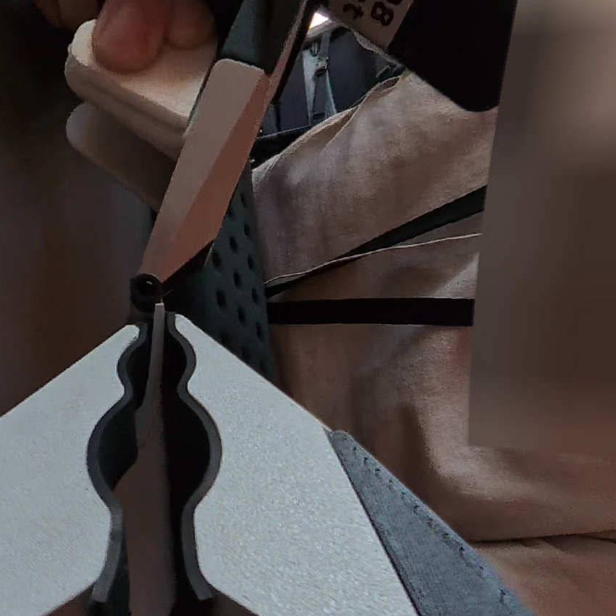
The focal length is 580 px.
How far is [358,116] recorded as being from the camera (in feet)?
1.427

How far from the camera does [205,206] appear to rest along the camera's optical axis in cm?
15.7

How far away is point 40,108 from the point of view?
0.694ft

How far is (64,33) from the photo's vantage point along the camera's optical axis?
245 mm

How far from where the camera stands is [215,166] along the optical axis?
0.512ft

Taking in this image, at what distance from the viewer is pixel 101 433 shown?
8.9 centimetres

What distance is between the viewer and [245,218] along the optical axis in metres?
0.356

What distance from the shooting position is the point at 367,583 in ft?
0.236

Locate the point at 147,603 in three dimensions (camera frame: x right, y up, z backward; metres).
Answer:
(-0.058, -0.106, -0.189)

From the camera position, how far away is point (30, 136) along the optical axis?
0.656 feet
